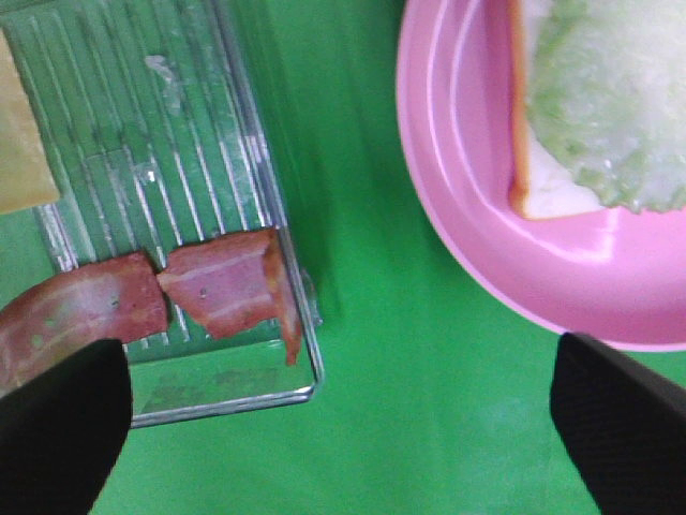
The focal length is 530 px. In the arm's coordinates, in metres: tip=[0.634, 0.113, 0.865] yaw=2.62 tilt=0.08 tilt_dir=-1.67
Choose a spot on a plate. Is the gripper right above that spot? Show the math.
Plate: pixel (601, 274)
Spot straight below the gripper: (345, 220)
Error right in the picture ≈ 0.115 m
Error up in the picture ≈ -0.018 m
Picture right, in the arm's axes = (cos(yaw), sin(yaw)) = (cos(2.62), sin(2.62)) = (-0.867, 0.498)
Picture up, in the arm's axes = (-sin(yaw), cos(yaw)) = (-0.498, -0.867)
Move = error right × picture right + error up × picture up = 0.115 × (-0.867, 0.498) + (-0.018) × (-0.498, -0.867) = (-0.091, 0.073) m
Goal = tip + move = (0.634, 0.113) + (-0.091, 0.073) = (0.543, 0.186) m
Length of the move = √((-0.091)² + 0.073²) = 0.117 m
Lined up (within 0.02 m)? 0.117 ≥ 0.02, so no
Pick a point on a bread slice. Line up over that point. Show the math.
Bread slice: pixel (543, 190)
Spot straight below the gripper: (345, 220)
Error right in the picture ≈ 0.081 m
Error up in the picture ≈ 0.022 m
Picture right, in the arm's axes = (cos(yaw), sin(yaw)) = (cos(2.62), sin(2.62)) = (-0.867, 0.498)
Picture up, in the arm's axes = (-sin(yaw), cos(yaw)) = (-0.498, -0.867)
Move = error right × picture right + error up × picture up = 0.081 × (-0.867, 0.498) + 0.022 × (-0.498, -0.867) = (-0.081, 0.021) m
Goal = tip + move = (0.634, 0.113) + (-0.081, 0.021) = (0.553, 0.134) m
Length of the move = √((-0.081)² + 0.021²) = 0.084 m
Lined up before the move (within 0.02 m)? 0.084 ≥ 0.02, so no
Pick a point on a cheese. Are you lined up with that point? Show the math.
Cheese: pixel (27, 185)
Spot straight below the gripper: (345, 220)
Error right in the picture ≈ -0.143 m
Error up in the picture ≈ 0.015 m
Picture right, in the arm's axes = (cos(yaw), sin(yaw)) = (cos(2.62), sin(2.62)) = (-0.867, 0.498)
Picture up, in the arm's axes = (-sin(yaw), cos(yaw)) = (-0.498, -0.867)
Move = error right × picture right + error up × picture up = -0.143 × (-0.867, 0.498) + 0.015 × (-0.498, -0.867) = (0.117, -0.084) m
Goal = tip + move = (0.634, 0.113) + (0.117, -0.084) = (0.751, 0.029) m
Length of the move = √(0.117² + (-0.084)²) = 0.144 m
Lined up (within 0.02 m)? 0.144 ≥ 0.02, so no
